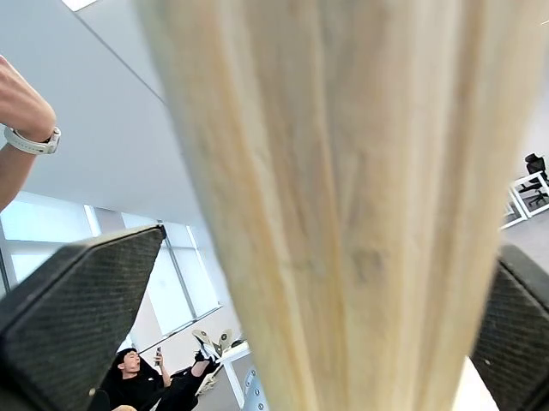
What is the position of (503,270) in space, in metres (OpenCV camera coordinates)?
(0.052, 0.012, 0.062)

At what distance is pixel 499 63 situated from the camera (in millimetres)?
51

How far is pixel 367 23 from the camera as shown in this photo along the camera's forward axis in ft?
0.15

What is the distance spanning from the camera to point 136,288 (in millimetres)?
80

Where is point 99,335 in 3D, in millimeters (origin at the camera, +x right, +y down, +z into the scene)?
(-45, 29, 64)

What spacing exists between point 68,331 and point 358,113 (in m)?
0.07

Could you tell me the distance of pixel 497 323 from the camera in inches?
2.49

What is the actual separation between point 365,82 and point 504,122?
32 millimetres

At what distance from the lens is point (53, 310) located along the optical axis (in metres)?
0.05

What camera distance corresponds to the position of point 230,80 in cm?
5.1

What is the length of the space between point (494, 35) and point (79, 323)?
0.10 meters

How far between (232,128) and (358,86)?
1.03 inches

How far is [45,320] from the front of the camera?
0.164 feet

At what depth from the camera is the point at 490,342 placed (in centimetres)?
6.6

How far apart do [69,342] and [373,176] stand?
7.3 centimetres

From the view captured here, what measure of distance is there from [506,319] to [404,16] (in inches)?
2.70

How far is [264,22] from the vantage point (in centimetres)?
4.8

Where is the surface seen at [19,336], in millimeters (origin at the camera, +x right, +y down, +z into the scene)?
(-46, 21, 45)
